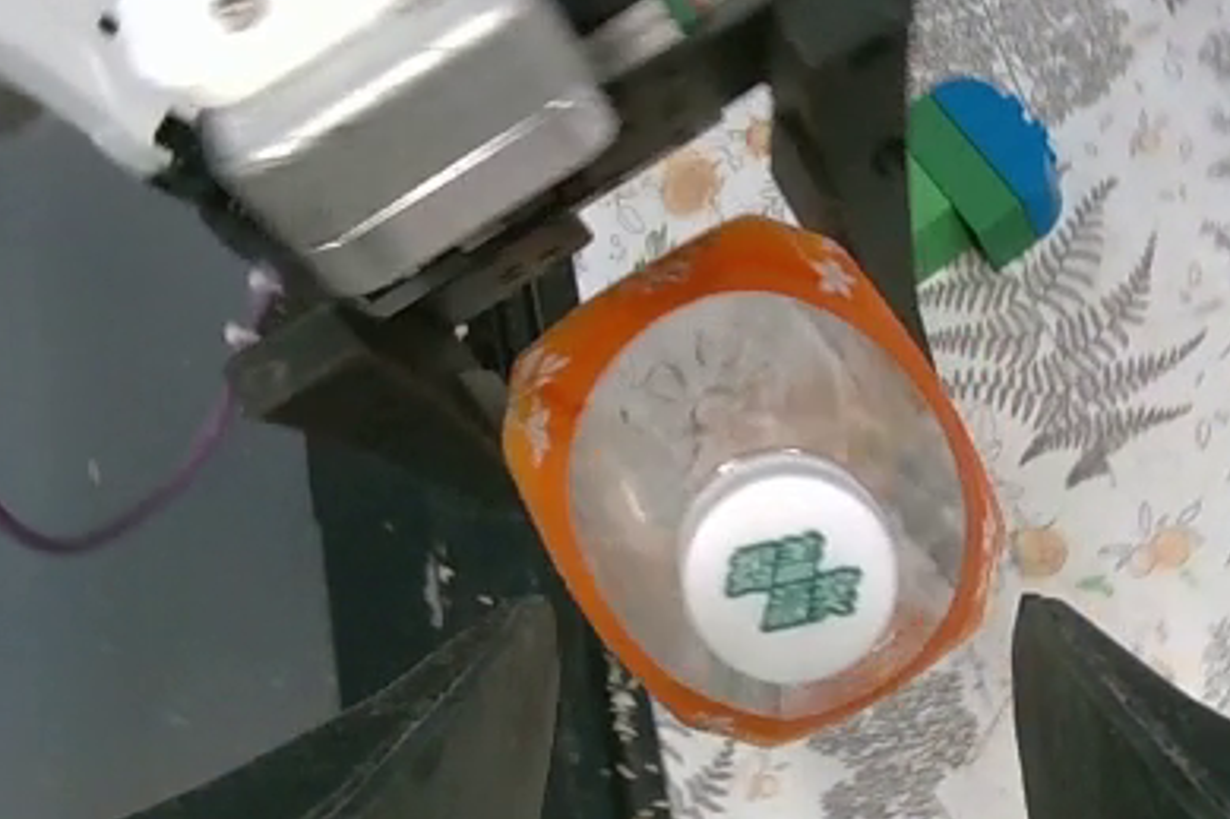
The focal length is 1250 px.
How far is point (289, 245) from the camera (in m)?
0.143
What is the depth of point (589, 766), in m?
0.475
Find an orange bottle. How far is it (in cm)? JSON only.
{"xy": [750, 479], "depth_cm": 16.7}
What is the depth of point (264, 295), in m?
0.611
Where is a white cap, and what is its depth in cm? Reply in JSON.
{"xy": [785, 561], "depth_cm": 16.7}
